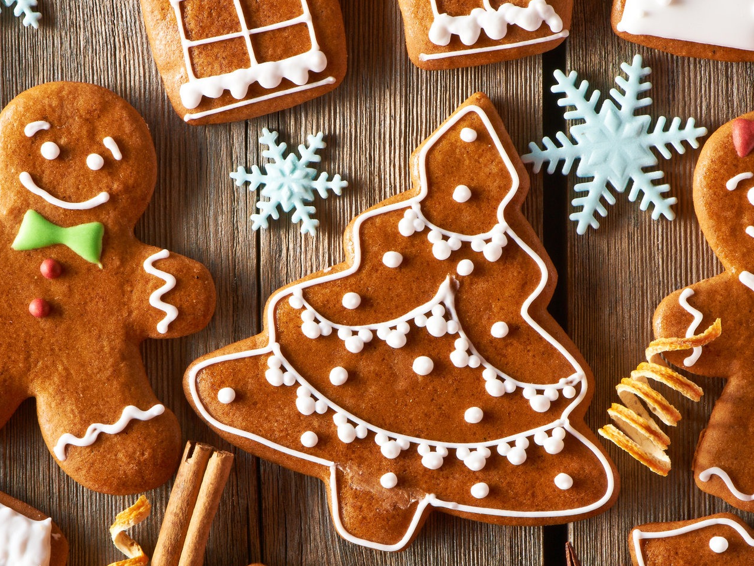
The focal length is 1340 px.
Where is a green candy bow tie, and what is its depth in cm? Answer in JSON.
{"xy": [60, 235], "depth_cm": 27.0}
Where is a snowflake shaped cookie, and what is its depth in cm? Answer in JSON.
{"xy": [612, 146], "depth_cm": 27.7}
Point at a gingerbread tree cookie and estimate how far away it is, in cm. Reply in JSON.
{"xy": [424, 359], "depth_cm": 26.9}
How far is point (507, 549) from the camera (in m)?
0.28
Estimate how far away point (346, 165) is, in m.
0.28
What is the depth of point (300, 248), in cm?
28.1
